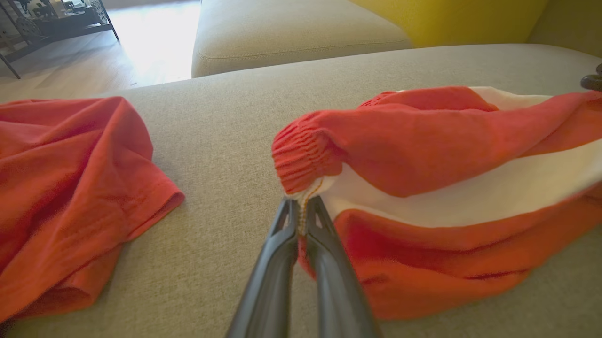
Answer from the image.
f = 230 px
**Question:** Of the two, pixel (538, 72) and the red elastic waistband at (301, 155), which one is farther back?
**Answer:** Pixel (538, 72) is further.

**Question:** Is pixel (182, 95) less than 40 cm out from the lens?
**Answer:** yep

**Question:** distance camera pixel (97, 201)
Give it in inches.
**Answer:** Pixel (97, 201) sits about 4.8 in away.

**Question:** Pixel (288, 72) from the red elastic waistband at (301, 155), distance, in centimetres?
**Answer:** My estimate is 25.9 cm.

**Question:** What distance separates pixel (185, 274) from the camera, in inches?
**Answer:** 5.1 in or so.

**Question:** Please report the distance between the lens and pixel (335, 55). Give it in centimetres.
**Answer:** 53.7 cm from the camera.

